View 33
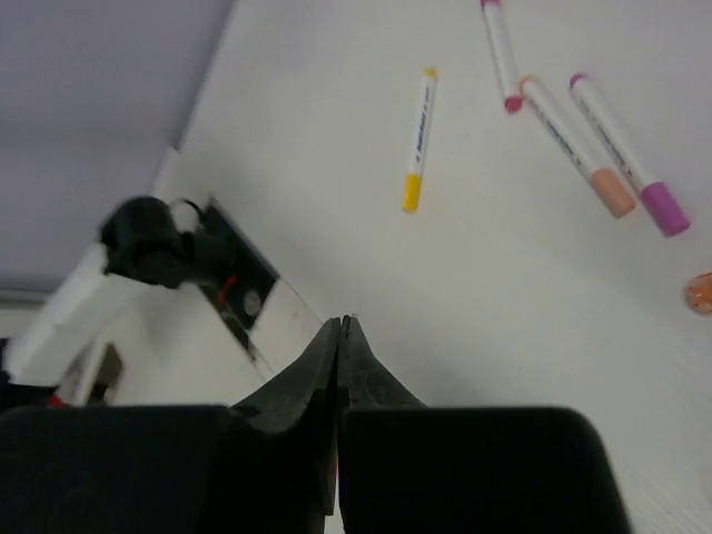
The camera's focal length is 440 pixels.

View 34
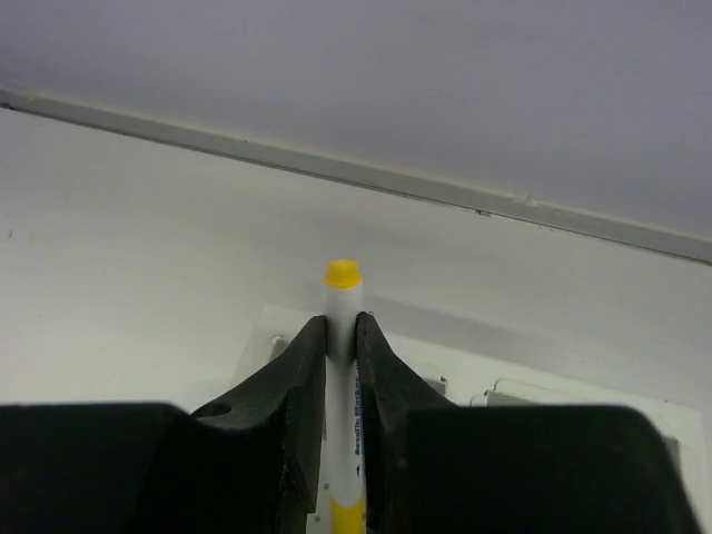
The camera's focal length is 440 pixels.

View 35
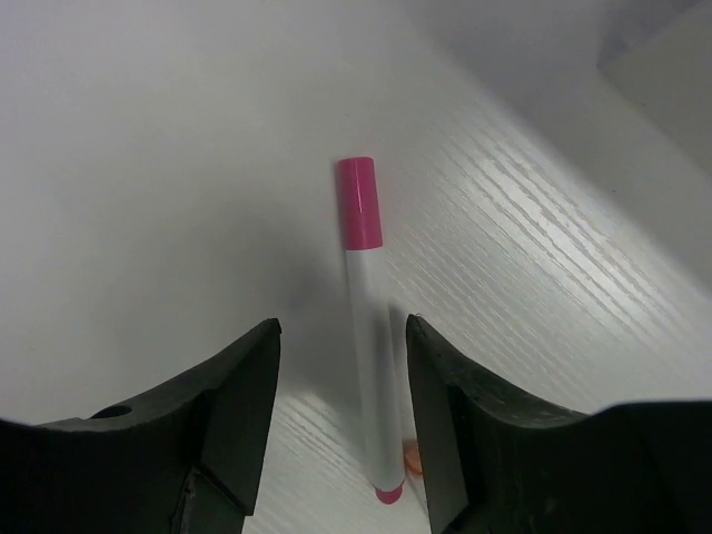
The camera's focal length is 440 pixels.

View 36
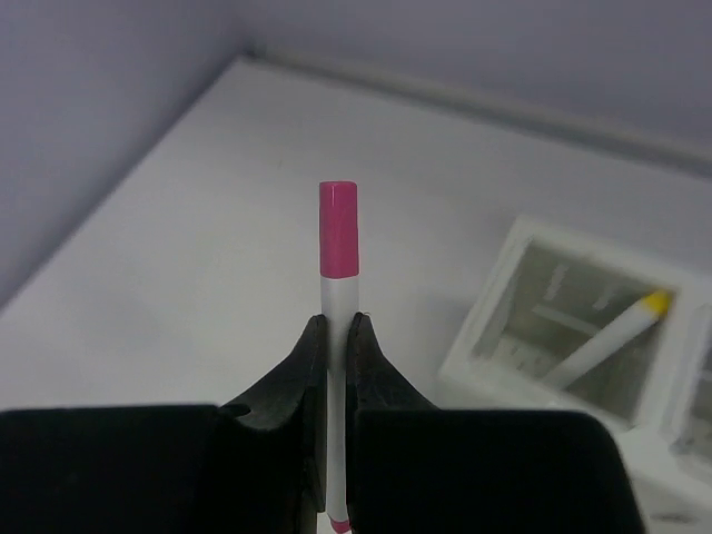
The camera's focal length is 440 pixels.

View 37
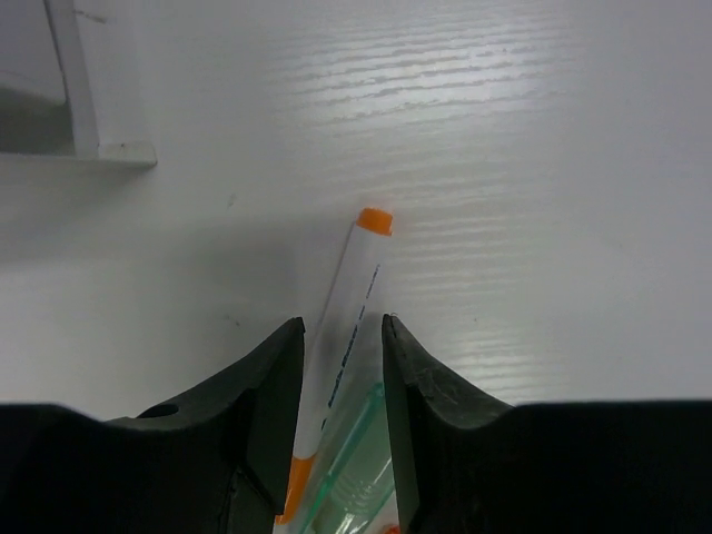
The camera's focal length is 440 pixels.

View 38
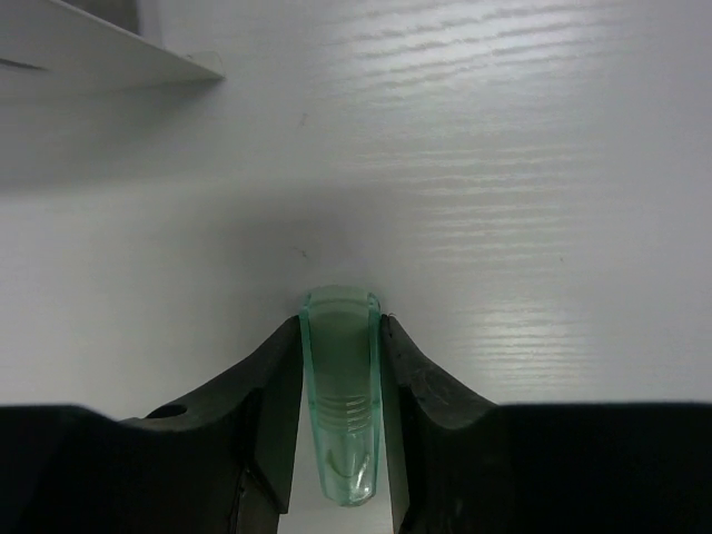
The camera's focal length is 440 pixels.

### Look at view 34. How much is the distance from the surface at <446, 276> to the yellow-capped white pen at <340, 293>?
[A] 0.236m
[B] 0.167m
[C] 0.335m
A

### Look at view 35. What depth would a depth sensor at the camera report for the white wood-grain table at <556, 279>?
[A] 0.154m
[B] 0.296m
A

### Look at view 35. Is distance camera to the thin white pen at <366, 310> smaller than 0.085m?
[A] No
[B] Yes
A

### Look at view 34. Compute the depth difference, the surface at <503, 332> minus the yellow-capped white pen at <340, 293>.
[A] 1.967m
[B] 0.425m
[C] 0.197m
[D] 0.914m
C

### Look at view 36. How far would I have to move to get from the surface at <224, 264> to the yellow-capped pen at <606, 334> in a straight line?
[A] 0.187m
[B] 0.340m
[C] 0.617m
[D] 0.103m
B

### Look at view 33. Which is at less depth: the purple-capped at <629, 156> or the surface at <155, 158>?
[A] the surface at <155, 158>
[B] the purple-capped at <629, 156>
B

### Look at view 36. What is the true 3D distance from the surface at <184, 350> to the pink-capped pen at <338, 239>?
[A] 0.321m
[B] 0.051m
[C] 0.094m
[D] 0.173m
A

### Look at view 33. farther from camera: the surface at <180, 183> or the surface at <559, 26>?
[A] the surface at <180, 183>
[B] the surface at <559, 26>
A

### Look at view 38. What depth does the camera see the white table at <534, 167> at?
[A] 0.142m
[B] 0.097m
A

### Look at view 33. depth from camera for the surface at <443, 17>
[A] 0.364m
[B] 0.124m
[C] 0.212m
A

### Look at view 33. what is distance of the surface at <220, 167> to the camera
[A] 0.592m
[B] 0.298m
A

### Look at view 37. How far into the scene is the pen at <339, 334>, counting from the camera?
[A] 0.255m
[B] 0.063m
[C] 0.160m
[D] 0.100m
C

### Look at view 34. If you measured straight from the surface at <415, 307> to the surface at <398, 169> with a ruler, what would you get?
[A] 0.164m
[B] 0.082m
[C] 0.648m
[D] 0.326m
A

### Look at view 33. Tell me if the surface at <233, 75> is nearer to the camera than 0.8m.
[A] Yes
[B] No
A

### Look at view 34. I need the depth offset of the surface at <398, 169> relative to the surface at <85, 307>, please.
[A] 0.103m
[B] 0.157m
A

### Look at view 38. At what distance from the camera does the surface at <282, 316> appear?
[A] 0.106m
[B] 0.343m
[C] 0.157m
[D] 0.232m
C

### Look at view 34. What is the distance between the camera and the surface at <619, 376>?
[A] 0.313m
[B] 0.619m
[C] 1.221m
A

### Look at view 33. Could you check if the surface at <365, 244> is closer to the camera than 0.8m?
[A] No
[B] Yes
B

